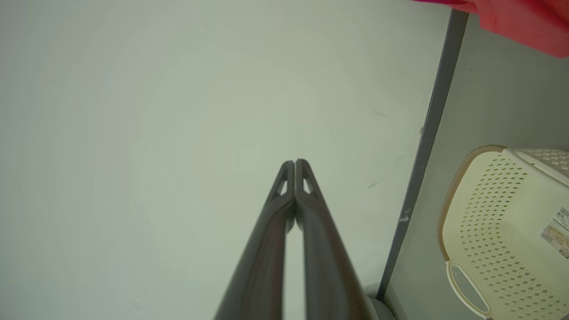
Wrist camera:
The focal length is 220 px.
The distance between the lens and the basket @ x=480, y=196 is 0.421 metres.
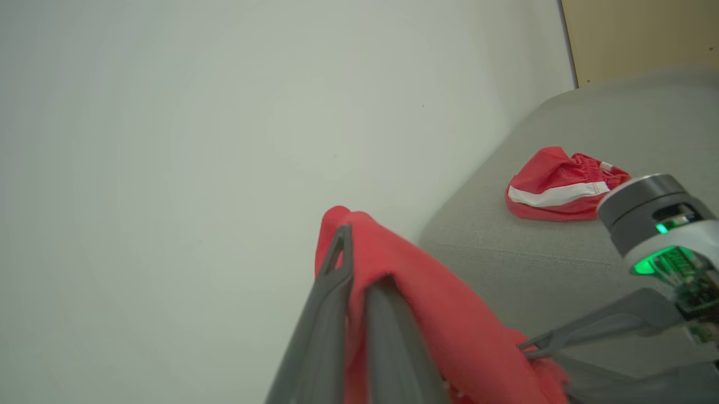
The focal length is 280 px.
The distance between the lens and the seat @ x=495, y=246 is 0.529 metres.
